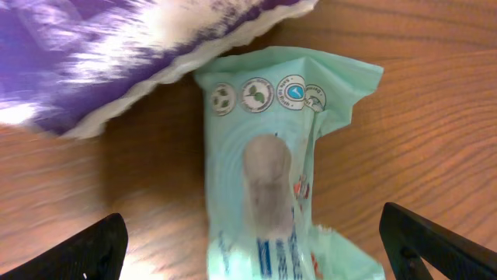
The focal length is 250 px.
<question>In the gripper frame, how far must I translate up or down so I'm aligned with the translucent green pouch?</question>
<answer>43 mm up</answer>
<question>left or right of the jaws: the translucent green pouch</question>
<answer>right</answer>
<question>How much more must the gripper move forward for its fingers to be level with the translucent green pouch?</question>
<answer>about 39 mm</answer>
